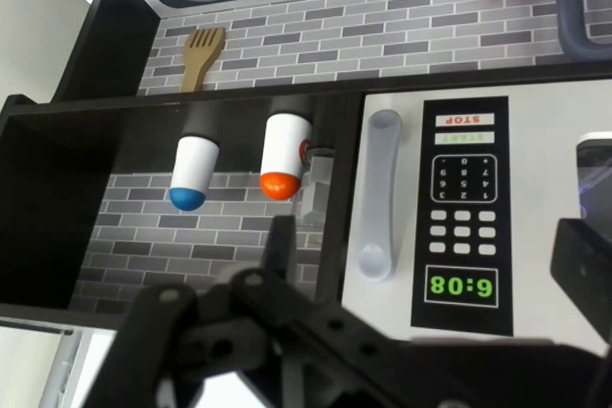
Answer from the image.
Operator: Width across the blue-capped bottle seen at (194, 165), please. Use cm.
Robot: 3.0 cm.
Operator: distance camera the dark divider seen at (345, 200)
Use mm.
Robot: 274 mm.
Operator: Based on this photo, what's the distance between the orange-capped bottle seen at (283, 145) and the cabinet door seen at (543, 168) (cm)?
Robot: 16.5 cm.
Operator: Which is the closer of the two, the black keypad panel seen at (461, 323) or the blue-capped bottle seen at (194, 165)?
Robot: The black keypad panel.
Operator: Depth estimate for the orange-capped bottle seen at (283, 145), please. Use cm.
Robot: 32.7 cm.
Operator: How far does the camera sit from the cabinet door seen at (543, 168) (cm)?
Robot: 25.0 cm.
